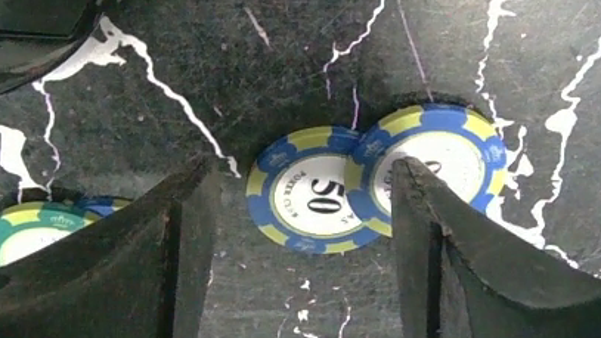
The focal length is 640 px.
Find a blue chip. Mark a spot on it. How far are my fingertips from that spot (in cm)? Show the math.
Where the fingertips would meet: at (301, 171), depth ≈ 14.9 cm
Blue chip: at (300, 213), depth ≈ 16.2 cm
Forward = object depth − fingertip depth = 16.2 − 14.9 = 1.3 cm
Right of the fingertips ≈ -0.1 cm
Down from the fingertips ≈ 1.2 cm
Total distance = √(forward² + right² + down²) = √(1.3² + (-0.1)² + 1.2²) = 1.8 cm
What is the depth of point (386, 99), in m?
0.148
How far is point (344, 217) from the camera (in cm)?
16.4
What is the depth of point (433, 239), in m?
0.093
